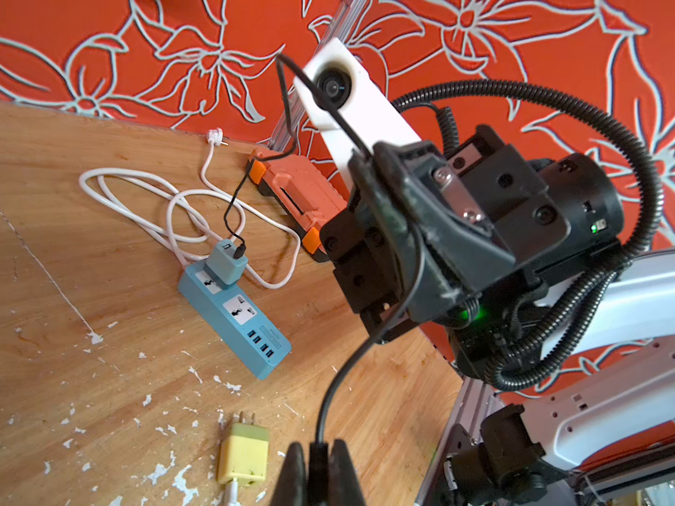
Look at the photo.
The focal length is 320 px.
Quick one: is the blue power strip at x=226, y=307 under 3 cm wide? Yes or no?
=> No.
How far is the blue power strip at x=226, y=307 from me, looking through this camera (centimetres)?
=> The range from the camera to the blue power strip at x=226, y=307 is 38.9 cm.
